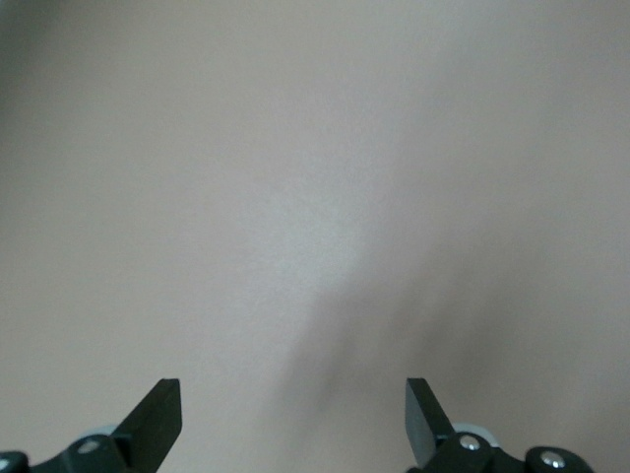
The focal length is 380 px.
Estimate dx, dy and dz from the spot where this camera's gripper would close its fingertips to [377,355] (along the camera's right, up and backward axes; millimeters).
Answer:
(54, -23, -119)

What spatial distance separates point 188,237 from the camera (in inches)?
11.63

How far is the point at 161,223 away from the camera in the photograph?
11.61 inches

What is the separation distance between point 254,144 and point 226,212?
57 mm

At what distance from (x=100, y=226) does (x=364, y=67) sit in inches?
9.40

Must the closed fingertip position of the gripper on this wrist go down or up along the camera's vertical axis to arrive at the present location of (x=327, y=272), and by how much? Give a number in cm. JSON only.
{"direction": "up", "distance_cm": 3.8}

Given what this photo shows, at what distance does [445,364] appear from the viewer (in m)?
0.282

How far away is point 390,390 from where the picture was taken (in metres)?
0.283

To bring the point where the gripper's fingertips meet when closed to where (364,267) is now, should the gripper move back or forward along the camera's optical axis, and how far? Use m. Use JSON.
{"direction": "forward", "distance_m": 0.121}

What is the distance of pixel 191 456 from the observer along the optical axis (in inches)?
11.57

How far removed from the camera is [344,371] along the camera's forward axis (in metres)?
0.282

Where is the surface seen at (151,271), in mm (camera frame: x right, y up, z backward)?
(-130, -24, -297)

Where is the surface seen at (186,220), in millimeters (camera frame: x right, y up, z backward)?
(-102, 16, -294)

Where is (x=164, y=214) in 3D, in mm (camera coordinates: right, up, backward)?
(-119, 20, -295)

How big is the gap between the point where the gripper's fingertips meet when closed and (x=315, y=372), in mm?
125

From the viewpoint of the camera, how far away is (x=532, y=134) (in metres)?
0.277

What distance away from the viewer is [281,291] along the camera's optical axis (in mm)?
292

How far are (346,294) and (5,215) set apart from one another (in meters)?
0.282

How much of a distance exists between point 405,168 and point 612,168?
0.478 ft

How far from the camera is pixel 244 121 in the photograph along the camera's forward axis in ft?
0.967

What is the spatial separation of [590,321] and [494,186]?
0.117 metres

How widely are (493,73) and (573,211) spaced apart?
0.381 feet
